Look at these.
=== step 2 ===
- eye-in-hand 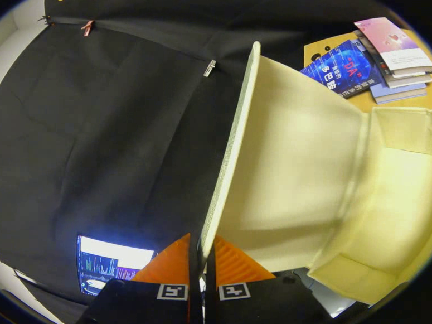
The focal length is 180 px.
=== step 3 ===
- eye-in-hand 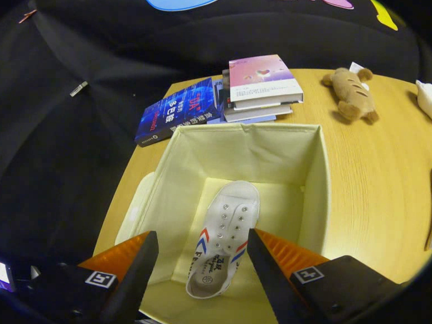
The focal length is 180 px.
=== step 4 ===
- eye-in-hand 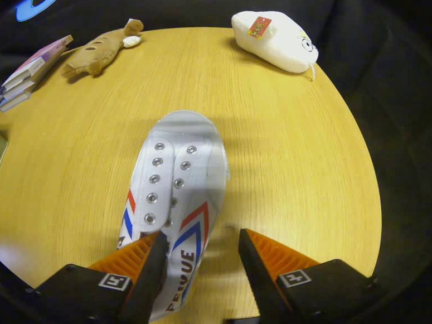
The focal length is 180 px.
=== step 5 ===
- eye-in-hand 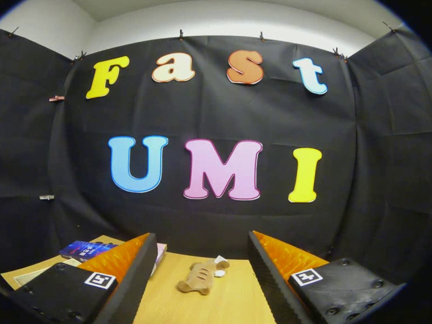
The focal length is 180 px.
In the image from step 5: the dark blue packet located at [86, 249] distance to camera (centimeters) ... 57.7
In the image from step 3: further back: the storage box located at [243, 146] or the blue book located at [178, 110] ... blue book
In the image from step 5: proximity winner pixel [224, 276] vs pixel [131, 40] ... pixel [224, 276]
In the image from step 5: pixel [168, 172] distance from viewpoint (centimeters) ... 84.7
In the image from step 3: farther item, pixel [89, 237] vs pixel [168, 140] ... pixel [89, 237]
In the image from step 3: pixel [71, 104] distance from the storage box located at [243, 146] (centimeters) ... 86.5
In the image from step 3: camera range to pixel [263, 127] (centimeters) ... 21.8
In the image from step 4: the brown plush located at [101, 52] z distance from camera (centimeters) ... 26.5
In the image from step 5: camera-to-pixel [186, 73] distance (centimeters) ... 85.8
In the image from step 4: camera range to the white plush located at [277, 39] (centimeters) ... 22.2
